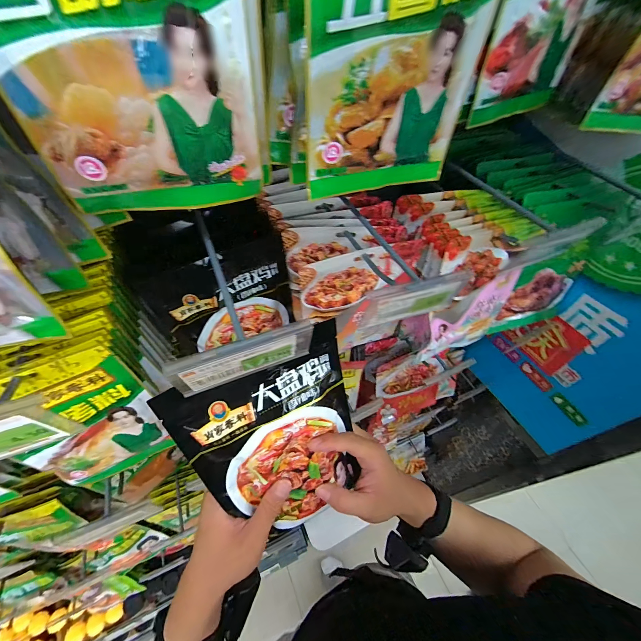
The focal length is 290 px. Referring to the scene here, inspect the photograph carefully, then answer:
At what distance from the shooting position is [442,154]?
0.24m

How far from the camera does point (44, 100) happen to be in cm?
14.5

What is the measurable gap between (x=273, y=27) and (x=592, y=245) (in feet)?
1.77

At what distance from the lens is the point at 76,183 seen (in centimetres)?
17.7

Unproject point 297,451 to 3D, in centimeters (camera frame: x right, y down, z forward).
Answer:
(-2.3, 12.9, 28.4)

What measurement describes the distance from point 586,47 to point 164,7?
38.9 cm

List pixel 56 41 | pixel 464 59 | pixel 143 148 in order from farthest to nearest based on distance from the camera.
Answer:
pixel 464 59
pixel 143 148
pixel 56 41

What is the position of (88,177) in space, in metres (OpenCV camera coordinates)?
(-0.141, -0.087, 0.176)

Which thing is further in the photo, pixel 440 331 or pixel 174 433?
pixel 440 331

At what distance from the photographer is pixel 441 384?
2.802ft

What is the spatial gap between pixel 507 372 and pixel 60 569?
1.00 meters

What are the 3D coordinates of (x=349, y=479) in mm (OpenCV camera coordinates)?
(33, 181, 330)

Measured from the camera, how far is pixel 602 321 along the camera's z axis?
1.588 feet

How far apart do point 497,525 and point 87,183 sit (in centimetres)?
55.2

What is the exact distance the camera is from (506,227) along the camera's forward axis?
0.33 m

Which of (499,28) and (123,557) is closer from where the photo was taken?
(499,28)

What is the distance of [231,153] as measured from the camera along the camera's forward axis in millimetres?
192

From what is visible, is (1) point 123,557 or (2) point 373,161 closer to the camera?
(2) point 373,161

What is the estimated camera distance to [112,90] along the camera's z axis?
0.499 feet

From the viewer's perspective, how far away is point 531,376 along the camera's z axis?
63.4cm

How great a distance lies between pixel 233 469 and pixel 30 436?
0.473 feet

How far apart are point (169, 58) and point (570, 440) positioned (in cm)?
84.3

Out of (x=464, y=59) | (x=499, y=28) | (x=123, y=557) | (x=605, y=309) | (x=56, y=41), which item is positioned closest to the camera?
(x=56, y=41)
